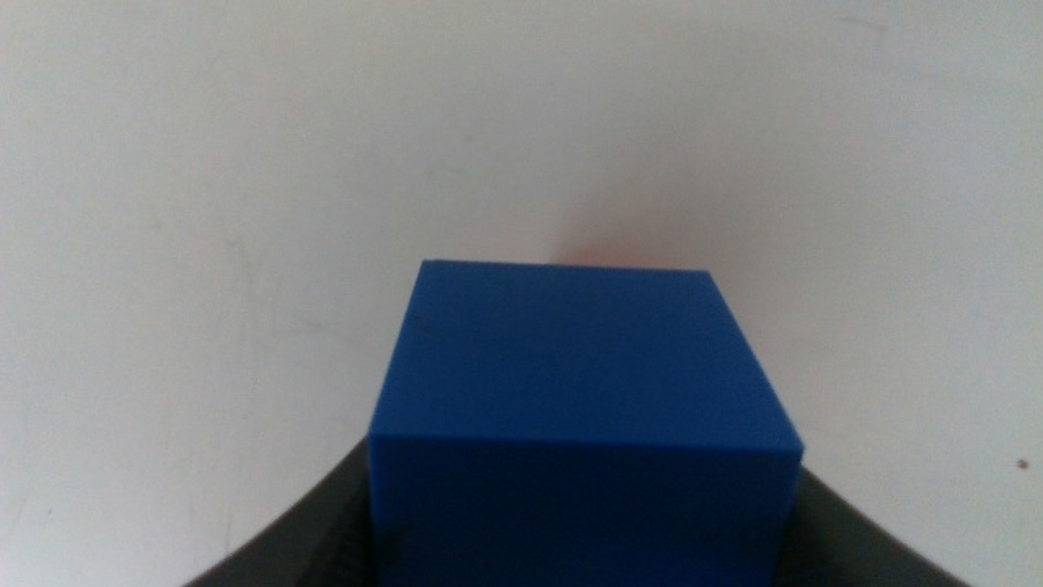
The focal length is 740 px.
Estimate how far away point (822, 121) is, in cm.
21.8
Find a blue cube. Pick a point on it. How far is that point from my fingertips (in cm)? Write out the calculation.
Where the fingertips would meet: pixel (562, 488), depth ≈ 11.9 cm
Blue cube: pixel (589, 449), depth ≈ 8.3 cm
Ahead = object depth − fingertip depth = 8.3 − 11.9 = -3.6 cm
Right of the fingertips ≈ 0.1 cm
Down from the fingertips ≈ -1.4 cm
Total distance = √(ahead² + right² + down²) = √((-3.6)² + 0.1² + (-1.4)²) = 3.9 cm
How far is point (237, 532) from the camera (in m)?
0.237
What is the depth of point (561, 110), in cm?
21.8
